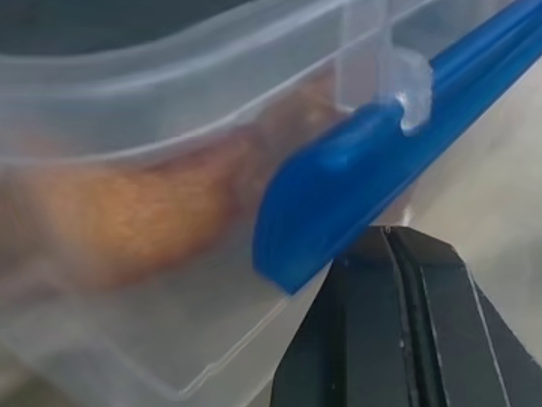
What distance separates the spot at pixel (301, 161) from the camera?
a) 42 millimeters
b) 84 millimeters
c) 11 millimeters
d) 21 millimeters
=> b
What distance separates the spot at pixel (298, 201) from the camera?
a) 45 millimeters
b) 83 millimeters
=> b
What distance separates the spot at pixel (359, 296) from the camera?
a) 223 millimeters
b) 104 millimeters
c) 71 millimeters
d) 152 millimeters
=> c
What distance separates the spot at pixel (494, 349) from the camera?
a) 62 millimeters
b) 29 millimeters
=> a
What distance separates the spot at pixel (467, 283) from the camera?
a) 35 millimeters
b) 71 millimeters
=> b
